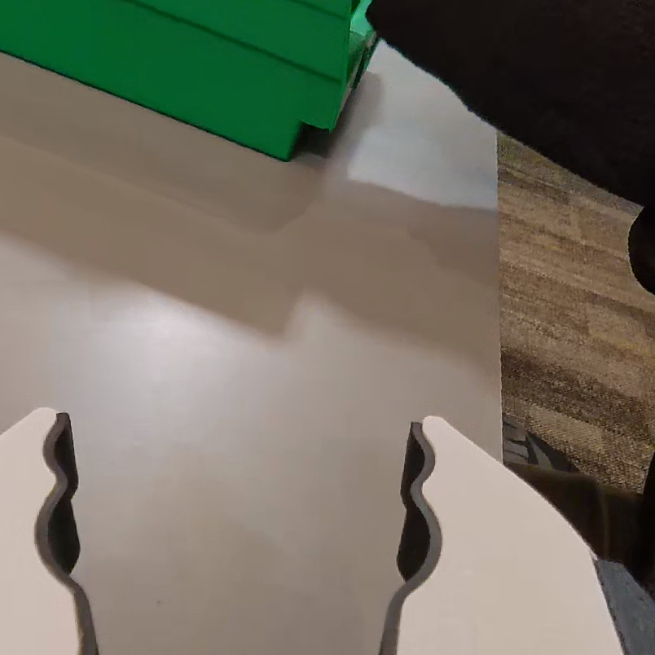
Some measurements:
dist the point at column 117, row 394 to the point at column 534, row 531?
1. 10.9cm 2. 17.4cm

2.

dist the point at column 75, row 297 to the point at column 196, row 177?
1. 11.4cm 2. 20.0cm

1.

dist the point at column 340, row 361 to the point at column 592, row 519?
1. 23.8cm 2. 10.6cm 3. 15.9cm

3.

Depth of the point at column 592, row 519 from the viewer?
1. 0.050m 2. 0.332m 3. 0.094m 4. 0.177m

2.

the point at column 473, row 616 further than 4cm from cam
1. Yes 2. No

1.

